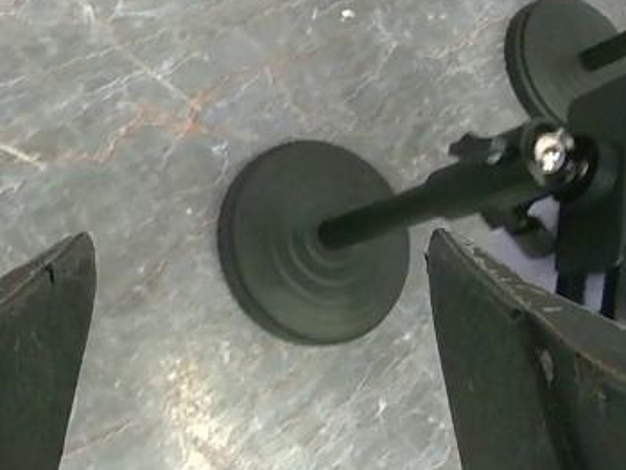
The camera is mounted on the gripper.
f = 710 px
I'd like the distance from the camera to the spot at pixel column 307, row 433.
Looks like 37.3 cm.
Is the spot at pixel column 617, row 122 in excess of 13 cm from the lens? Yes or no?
yes
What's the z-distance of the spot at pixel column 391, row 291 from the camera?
39.4 cm or so.
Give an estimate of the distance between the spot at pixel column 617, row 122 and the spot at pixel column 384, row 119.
approx 19.9 cm
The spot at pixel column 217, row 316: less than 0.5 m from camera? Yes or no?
yes
